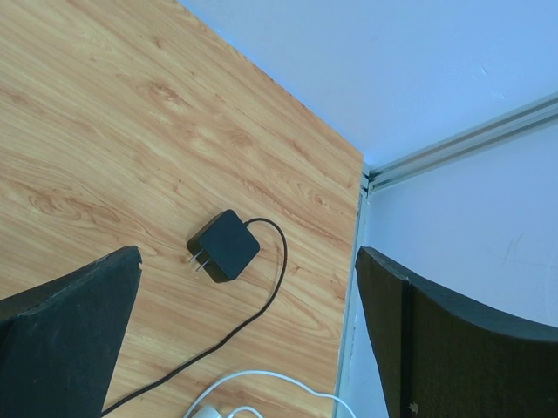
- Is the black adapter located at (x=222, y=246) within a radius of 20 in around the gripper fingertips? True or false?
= true
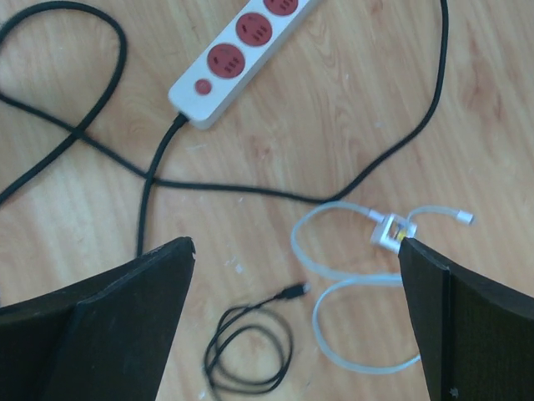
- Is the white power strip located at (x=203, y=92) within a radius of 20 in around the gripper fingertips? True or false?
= true
